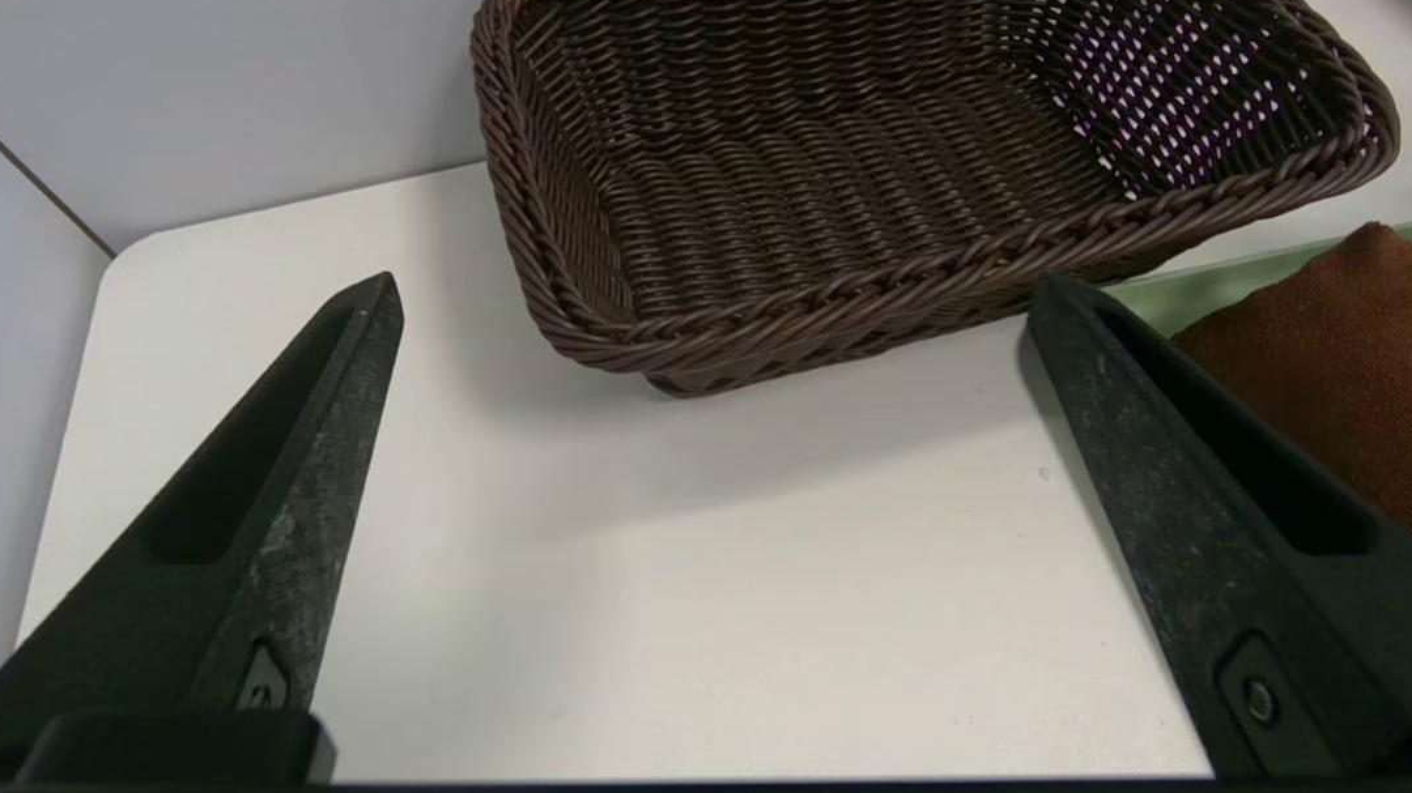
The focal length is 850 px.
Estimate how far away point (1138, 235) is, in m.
0.26
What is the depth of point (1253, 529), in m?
0.07
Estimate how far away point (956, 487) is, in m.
0.32
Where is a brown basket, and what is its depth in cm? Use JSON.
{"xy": [900, 119], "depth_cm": 41.5}
